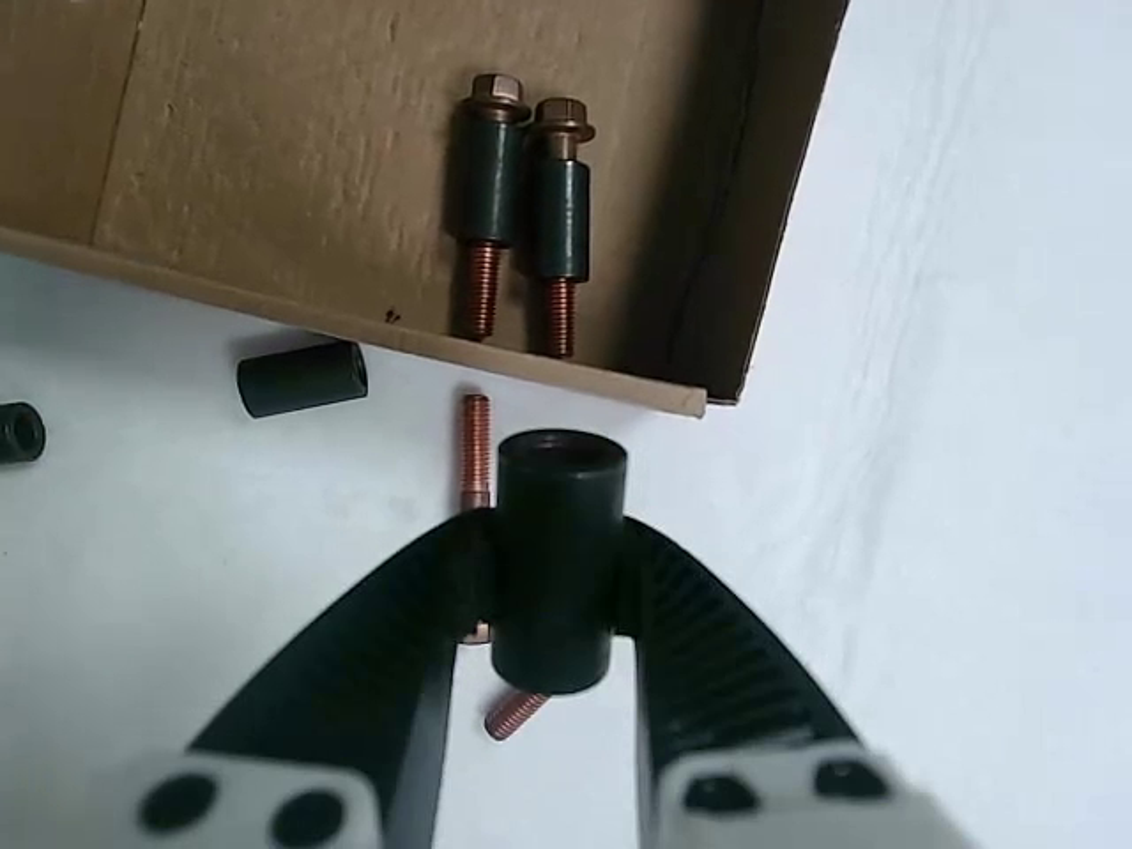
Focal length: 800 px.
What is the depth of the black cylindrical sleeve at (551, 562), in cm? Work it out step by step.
Actual span ≈ 1.9 cm
Edge pixels: (497, 560), (615, 565)
Span in pixels = √((615 − 497)² + (565 − 560)²) = 118 px
Distance = focal length × actual span / span in pixels = 800 × 1.9 / 118 = 12.9 cm
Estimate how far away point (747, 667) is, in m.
0.098
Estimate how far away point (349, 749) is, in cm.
8.2
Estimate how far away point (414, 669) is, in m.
0.095
